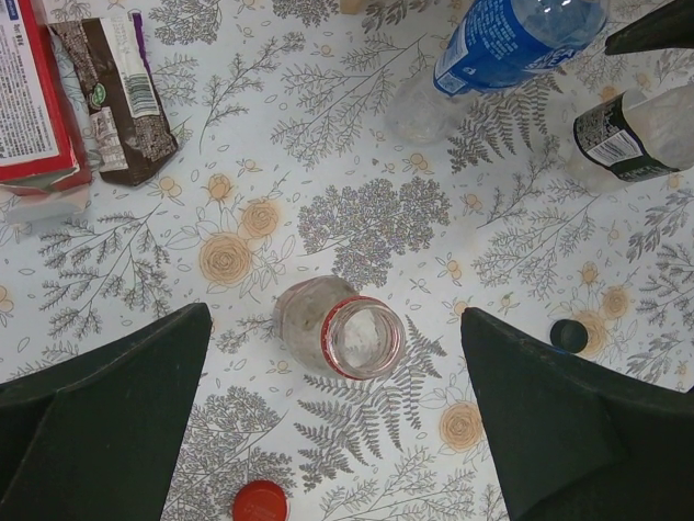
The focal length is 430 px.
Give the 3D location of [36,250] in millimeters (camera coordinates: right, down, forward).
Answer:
(-221, -7, 299)

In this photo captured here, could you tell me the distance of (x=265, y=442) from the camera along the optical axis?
1.066ft

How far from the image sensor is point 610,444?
72mm

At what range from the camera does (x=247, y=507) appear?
1.010ft

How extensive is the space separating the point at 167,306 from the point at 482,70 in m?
0.263

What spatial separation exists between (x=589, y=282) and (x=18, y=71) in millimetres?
474

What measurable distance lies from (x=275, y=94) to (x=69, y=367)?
0.301 meters

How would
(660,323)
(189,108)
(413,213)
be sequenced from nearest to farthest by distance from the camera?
(189,108), (413,213), (660,323)

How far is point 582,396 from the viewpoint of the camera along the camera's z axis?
0.260 ft

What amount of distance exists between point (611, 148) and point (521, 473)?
1.028 ft

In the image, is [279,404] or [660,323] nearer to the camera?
[279,404]

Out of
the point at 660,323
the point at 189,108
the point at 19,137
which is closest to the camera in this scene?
the point at 19,137

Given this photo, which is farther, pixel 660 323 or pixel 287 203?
pixel 660 323

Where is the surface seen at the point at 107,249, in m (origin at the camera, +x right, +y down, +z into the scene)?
(-0.175, -0.008, 0.309)

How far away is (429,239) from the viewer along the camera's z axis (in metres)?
0.365

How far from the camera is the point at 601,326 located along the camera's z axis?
15.65 inches

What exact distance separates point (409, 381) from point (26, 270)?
0.298 meters

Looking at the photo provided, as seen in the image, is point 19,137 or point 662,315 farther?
point 662,315

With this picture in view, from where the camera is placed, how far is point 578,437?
0.265 ft

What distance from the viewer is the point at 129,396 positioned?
9.5 cm

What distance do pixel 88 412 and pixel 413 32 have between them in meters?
0.389

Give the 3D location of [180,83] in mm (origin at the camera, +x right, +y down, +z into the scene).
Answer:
(-129, -136, 328)

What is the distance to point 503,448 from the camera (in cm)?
11.6
